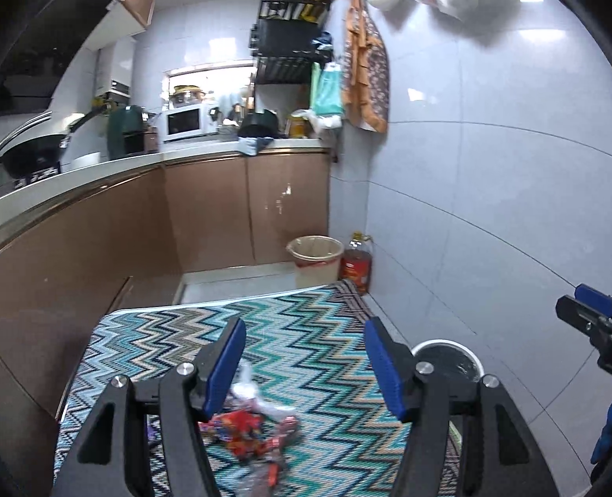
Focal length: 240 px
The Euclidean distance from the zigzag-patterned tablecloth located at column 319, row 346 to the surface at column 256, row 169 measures 105.1 centimeters.
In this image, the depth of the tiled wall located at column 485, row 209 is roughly 53.7 centimeters.
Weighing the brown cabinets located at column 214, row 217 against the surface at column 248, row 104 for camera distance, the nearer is the brown cabinets located at column 214, row 217.
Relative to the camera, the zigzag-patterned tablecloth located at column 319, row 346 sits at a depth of 38.2 centimeters.
